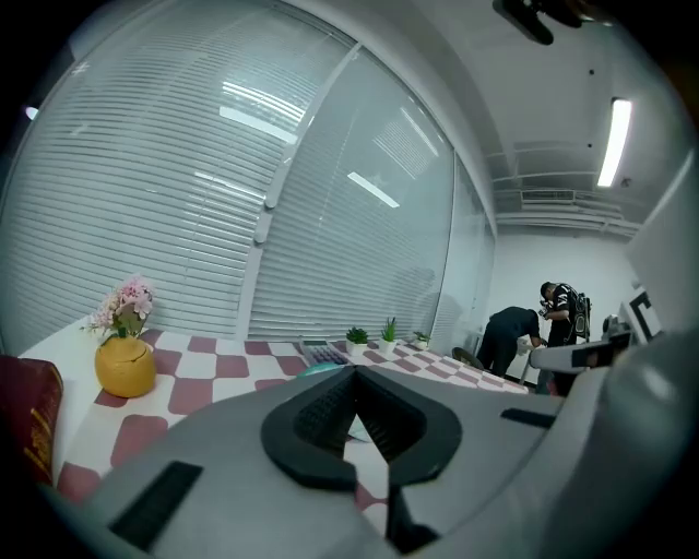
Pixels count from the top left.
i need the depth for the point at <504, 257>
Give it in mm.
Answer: About 2319 millimeters
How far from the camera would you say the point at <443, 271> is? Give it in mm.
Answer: About 1054 millimeters
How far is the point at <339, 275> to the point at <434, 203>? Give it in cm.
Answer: About 79.2 centimeters
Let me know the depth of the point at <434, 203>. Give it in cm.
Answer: About 90.5 centimeters
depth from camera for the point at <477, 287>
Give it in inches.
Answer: About 69.0 inches
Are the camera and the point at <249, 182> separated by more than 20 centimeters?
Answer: Yep
